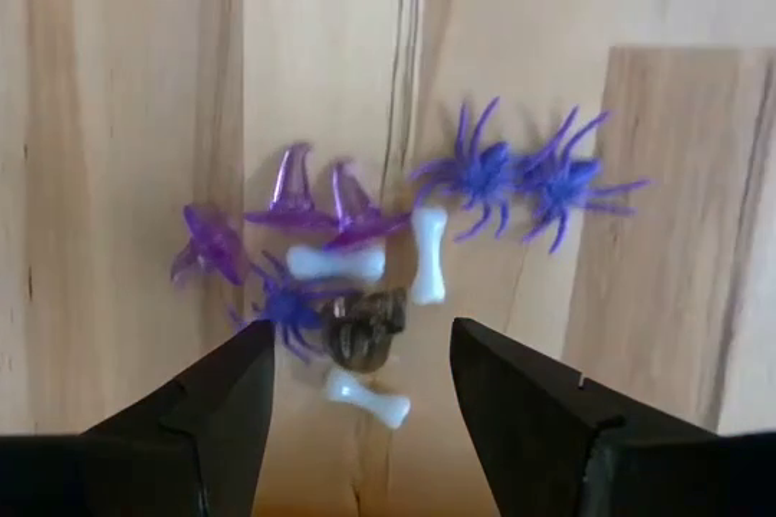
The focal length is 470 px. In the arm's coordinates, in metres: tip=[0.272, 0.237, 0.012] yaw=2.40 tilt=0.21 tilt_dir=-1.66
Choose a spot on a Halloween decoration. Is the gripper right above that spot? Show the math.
Halloween decoration: at (338, 266)
Going straight down, the gripper lands at: (371, 317)
Gap right in the picture ≈ -0.009 m
Gap up in the picture ≈ 0.013 m
Picture right, in the arm's axes = (cos(yaw), sin(yaw)) = (cos(2.40), sin(2.40)) = (-0.737, 0.675)
Picture up, in the arm's axes = (-sin(yaw), cos(yaw)) = (-0.675, -0.737)
Move = gap right × picture right + gap up × picture up = -0.009 × (-0.737, 0.675) + 0.013 × (-0.675, -0.737) = (-0.002, -0.016) m
Goal = tip + move = (0.272, 0.237) + (-0.002, -0.016) = (0.270, 0.221) m
Distance to move = √((-0.002)² + (-0.016)²) = 0.016 m
Lined up (within 0.02 m)? 0.016 < 0.02, so yes
